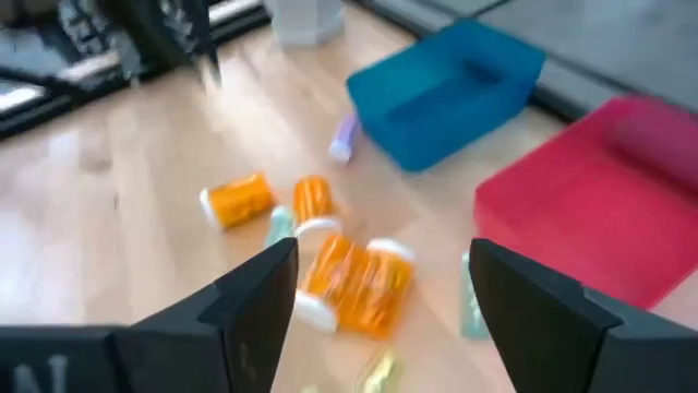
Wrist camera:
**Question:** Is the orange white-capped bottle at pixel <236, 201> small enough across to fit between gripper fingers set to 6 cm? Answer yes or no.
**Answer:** yes

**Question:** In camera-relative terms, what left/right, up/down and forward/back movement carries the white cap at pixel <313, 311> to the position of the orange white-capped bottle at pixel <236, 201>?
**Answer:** left 8.8 cm, then up 8.9 cm, then forward 7.7 cm

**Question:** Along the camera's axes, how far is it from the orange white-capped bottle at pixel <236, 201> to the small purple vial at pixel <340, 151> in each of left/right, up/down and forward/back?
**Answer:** right 10.8 cm, then up 5.8 cm, then forward 4.4 cm

